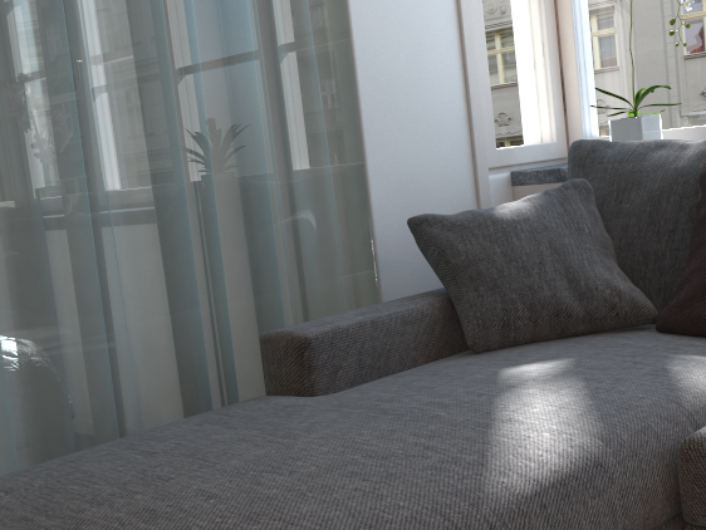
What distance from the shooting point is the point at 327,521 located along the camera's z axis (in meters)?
1.45

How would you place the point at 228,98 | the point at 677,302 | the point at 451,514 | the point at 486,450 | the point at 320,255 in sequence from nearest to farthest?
the point at 451,514
the point at 486,450
the point at 677,302
the point at 228,98
the point at 320,255

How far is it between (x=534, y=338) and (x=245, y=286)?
69cm

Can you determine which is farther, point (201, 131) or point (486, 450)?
point (201, 131)

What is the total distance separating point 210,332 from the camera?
2.58 m

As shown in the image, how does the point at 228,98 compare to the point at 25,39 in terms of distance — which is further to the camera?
the point at 228,98

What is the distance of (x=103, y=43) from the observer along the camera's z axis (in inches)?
94.0

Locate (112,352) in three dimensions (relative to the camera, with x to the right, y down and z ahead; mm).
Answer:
(-515, 188, 2389)

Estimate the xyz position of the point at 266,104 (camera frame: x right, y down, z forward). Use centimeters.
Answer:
(-21, -39, 271)

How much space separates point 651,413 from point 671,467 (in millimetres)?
101

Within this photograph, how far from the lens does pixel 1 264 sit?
7.26ft

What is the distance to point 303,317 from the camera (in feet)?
9.12

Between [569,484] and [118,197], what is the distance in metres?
1.23

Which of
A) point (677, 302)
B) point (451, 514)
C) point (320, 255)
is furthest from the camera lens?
point (320, 255)

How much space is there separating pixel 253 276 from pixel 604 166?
933 millimetres

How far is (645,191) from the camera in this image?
2.68 metres

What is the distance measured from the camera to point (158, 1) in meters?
2.49

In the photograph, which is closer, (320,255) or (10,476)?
(10,476)

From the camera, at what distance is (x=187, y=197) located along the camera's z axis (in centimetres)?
254

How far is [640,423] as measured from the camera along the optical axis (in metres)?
1.81

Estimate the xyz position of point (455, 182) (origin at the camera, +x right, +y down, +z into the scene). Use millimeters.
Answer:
(296, -237, 3210)

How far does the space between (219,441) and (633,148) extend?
4.64ft

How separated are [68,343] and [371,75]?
113 centimetres
